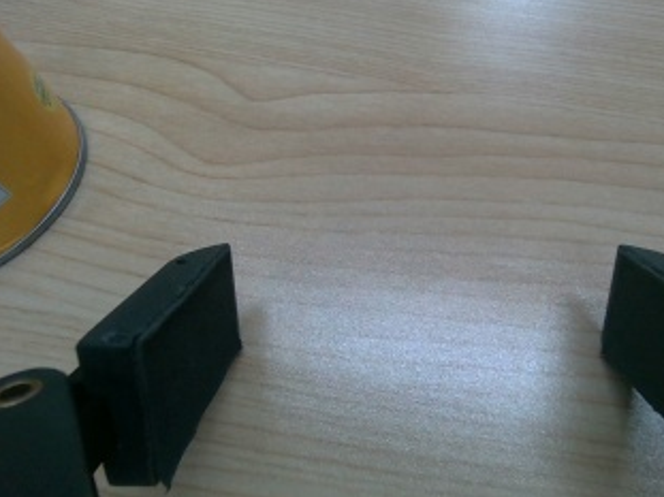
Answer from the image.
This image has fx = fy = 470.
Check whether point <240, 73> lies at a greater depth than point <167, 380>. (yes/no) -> Yes.
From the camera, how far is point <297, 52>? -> 14.8 cm.
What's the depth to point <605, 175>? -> 11.6 cm.
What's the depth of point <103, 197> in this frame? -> 12.7 cm.
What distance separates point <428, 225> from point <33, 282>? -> 9.6 cm.
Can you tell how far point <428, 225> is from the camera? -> 11.4 cm.
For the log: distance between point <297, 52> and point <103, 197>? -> 7.2 cm.
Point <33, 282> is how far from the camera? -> 11.7 cm.
